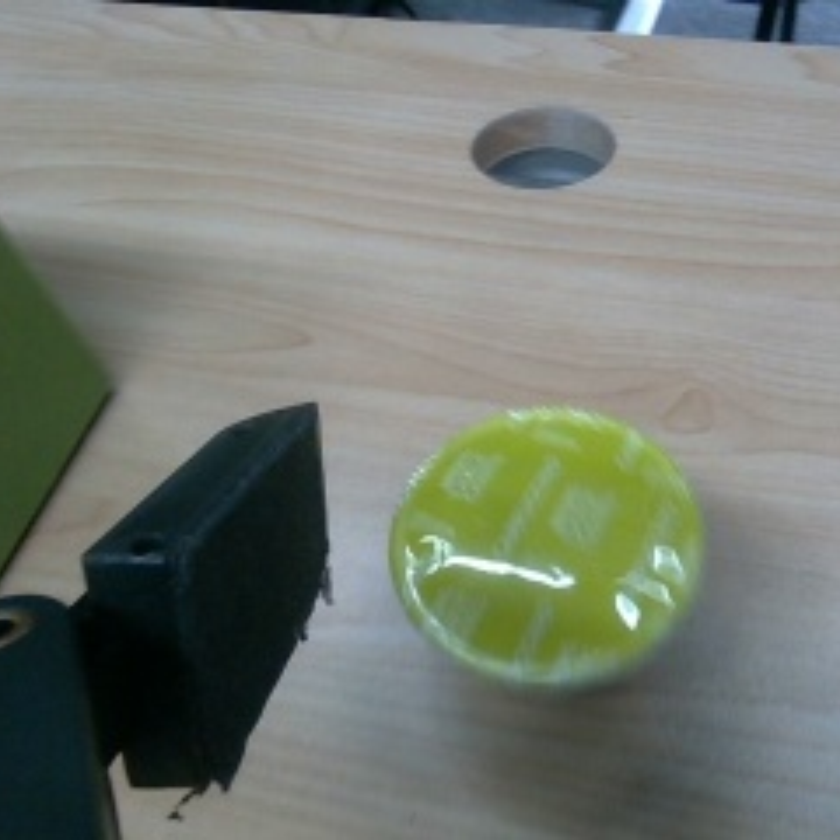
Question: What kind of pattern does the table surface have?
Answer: Light wood grain

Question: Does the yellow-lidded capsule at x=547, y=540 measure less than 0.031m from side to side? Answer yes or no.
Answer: No.

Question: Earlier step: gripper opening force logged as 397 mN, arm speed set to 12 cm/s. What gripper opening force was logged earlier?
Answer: The logged gripper opening force was 397 mN.

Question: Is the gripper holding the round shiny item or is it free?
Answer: Free, resting on the table

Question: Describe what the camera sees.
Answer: A round object with a shiny yellow-green top sits on a light wood-look table. A dark gripper finger reaches in from the lower left, and part of a green object shows at the left edge. There is a round hole in the table towards the back.

